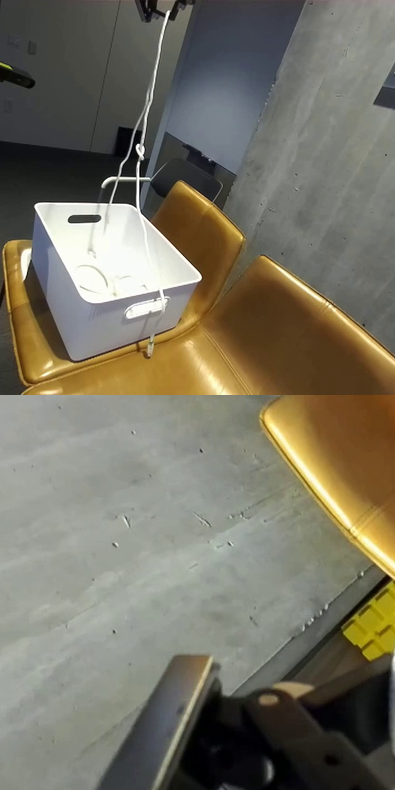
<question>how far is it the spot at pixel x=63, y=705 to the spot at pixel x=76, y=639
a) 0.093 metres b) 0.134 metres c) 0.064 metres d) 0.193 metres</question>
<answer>c</answer>
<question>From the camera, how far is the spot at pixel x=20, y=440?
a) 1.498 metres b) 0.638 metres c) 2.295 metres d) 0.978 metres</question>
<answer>b</answer>
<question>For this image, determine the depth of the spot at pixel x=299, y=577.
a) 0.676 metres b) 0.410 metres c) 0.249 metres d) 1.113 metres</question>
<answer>a</answer>
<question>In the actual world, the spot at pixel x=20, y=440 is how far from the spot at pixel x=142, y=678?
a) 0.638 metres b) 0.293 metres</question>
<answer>b</answer>
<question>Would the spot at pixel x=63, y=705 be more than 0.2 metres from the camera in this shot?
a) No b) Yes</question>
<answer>b</answer>
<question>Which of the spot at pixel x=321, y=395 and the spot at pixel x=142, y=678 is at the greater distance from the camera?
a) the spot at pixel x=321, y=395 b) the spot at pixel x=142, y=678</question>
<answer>a</answer>
